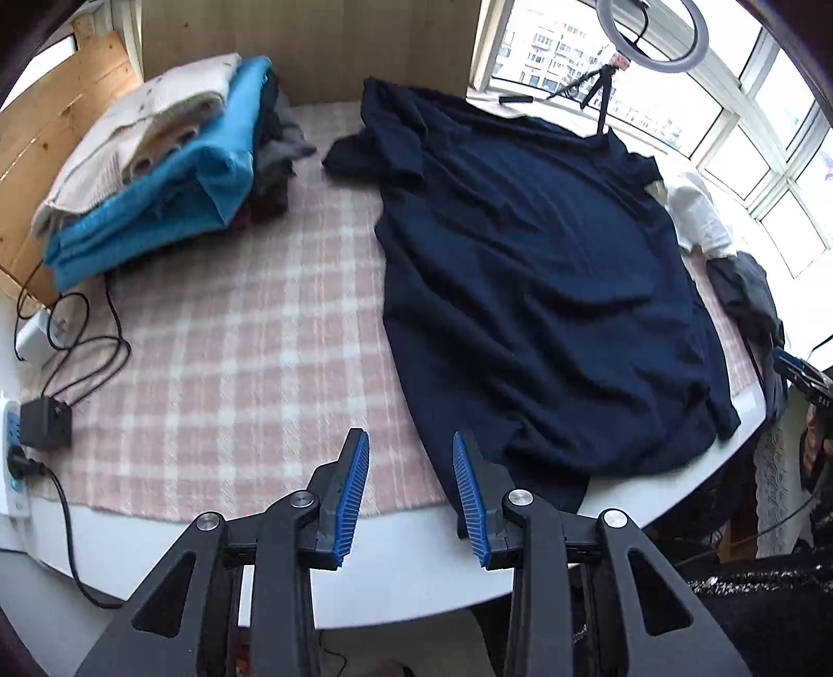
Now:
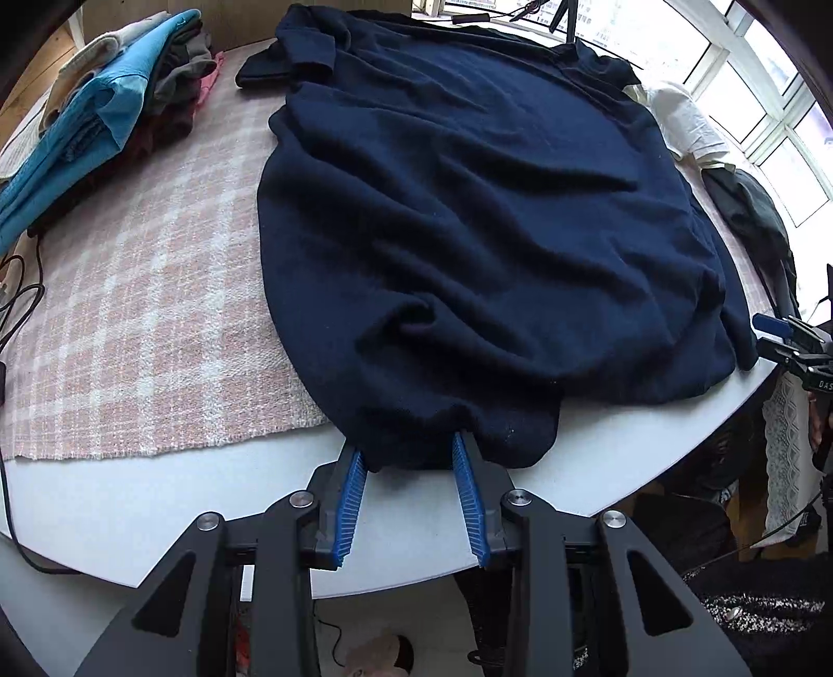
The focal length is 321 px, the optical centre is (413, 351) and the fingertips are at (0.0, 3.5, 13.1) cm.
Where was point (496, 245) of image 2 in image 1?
[556, 372]
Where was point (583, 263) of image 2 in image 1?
[612, 389]
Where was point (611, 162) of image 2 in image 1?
[635, 279]
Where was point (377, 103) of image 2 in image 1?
[468, 230]
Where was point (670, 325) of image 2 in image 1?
[665, 424]
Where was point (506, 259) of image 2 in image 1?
[563, 382]
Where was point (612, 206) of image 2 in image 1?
[633, 322]
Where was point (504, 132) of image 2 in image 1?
[559, 259]
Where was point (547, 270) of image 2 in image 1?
[588, 389]
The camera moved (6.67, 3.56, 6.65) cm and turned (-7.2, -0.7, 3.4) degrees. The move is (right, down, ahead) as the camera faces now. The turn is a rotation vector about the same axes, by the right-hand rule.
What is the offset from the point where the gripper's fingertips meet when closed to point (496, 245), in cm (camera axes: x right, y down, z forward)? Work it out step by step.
In image 1: (556, 372)
Lens distortion: too large to triangulate
Estimated depth ≈ 14.0 cm
Right of the camera ≈ 3.9 cm
Down from the camera ≈ -4.9 cm
From the fingertips = (right, down, depth) - fingertips = (3.9, -4.9, 14.0) - (0.0, 3.5, 13.1) = (3.9, -8.4, 0.9) cm
Between the fingers? no
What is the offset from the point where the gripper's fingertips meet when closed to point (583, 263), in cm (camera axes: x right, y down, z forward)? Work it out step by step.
In image 1: (612, 389)
Lens distortion: too large to triangulate
Estimated depth ≈ 13.8 cm
Right of the camera ≈ 8.4 cm
Down from the camera ≈ -4.3 cm
From the fingertips = (right, down, depth) - fingertips = (8.4, -4.3, 13.8) - (0.0, 3.5, 13.1) = (8.4, -7.8, 0.7) cm
Between the fingers? no
